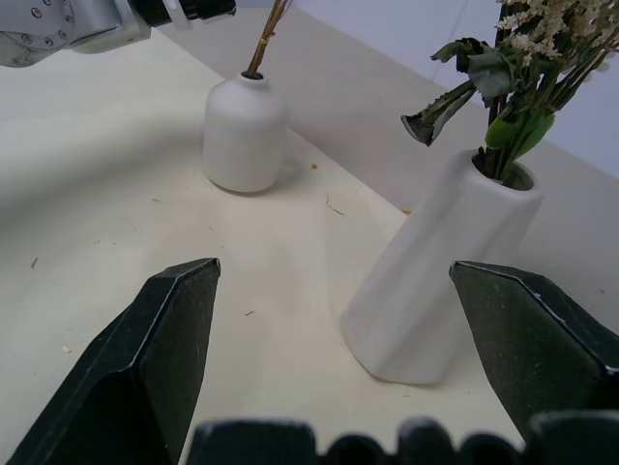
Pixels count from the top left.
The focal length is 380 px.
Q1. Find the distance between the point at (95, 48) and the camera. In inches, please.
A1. Approximately 11.0 inches

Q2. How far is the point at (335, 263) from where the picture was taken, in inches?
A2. Approximately 12.7 inches

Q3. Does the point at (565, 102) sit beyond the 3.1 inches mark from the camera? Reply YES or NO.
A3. YES

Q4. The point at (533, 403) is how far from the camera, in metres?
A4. Approximately 0.072 metres

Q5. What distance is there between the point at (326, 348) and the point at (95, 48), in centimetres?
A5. Approximately 27.5 centimetres

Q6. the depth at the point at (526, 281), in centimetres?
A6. Approximately 7.6 centimetres

